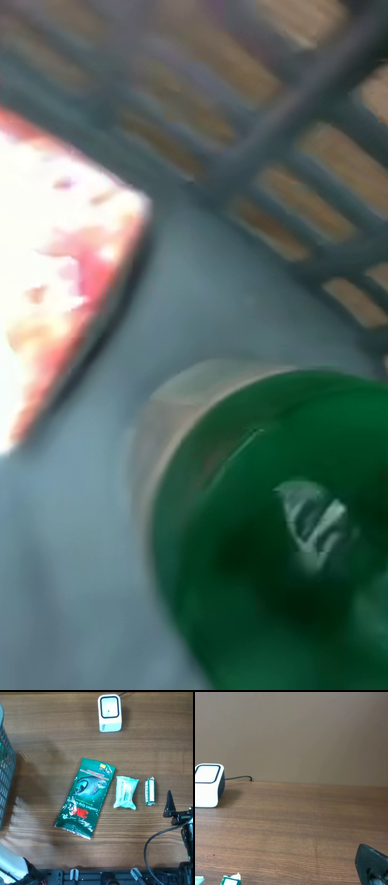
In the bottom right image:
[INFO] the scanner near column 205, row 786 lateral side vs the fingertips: left
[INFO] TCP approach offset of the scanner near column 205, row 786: 34.7cm
